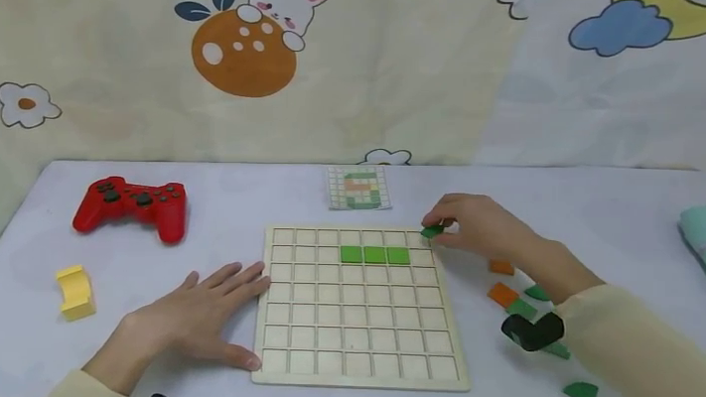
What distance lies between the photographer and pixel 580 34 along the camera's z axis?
0.56 m

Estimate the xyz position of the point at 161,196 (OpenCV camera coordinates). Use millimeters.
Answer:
(-256, -2, 594)

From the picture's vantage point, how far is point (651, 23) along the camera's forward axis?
22.10 inches

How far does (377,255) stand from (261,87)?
281 millimetres

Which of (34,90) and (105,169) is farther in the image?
(105,169)

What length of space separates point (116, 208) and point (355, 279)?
0.32m

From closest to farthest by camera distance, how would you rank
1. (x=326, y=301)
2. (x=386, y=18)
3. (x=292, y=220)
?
(x=386, y=18) < (x=326, y=301) < (x=292, y=220)

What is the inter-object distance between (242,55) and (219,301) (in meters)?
0.32

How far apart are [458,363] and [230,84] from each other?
44.3 centimetres

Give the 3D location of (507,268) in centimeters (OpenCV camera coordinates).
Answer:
(18.4, 9.2, 60.8)

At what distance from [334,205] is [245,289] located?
19.4 cm

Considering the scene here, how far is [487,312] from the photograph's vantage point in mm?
560

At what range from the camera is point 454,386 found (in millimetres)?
505

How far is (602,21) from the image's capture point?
55.4 centimetres

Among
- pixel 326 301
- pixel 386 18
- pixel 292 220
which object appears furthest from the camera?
pixel 292 220

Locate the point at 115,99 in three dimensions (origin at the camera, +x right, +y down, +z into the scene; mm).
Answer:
(-327, -152, 592)

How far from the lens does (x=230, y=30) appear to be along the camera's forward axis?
0.52 meters

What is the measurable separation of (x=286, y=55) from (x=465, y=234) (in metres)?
0.30

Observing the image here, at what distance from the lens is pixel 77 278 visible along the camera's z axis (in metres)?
0.53

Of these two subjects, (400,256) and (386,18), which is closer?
(386,18)

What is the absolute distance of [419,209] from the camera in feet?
2.18

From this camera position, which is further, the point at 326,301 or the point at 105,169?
the point at 105,169

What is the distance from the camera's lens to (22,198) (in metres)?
0.61
